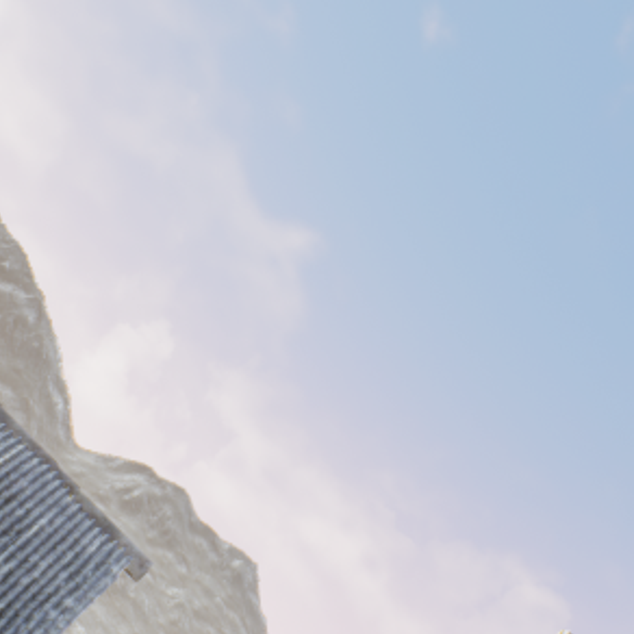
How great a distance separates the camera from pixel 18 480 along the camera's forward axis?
13.1 meters

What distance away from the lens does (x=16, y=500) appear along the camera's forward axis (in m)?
12.8

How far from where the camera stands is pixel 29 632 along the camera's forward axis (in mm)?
11372

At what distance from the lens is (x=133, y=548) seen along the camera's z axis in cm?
1389

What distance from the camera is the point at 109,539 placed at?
1377cm

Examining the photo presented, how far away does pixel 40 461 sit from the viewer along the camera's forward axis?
13.7 meters

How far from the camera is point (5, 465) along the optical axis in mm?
13148

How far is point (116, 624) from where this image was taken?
8422cm
